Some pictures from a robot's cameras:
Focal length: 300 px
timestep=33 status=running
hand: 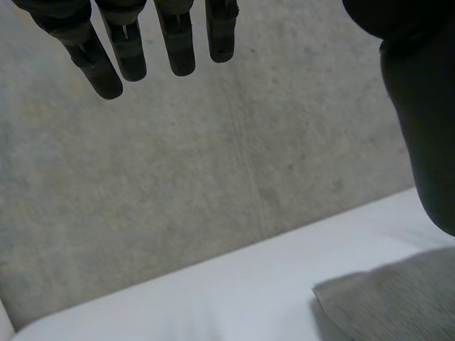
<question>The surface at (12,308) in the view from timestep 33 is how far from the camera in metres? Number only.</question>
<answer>0.621</answer>
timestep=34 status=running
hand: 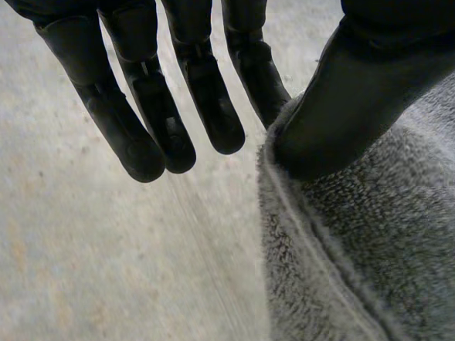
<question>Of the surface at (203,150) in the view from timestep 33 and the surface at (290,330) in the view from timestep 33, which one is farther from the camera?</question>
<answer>surface at (203,150) in the view from timestep 33</answer>
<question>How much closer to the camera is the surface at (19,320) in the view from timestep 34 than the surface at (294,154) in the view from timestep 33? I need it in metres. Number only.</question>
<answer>0.160</answer>
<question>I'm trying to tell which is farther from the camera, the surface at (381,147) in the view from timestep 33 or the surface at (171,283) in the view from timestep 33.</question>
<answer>surface at (381,147) in the view from timestep 33</answer>
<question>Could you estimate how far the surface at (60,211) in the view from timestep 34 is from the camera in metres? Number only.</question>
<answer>0.647</answer>
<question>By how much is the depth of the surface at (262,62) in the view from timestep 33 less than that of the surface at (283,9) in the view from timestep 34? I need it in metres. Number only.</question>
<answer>0.411</answer>
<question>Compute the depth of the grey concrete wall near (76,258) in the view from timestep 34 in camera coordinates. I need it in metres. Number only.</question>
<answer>0.616</answer>
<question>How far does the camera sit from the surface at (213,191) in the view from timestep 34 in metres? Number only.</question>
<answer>0.755</answer>
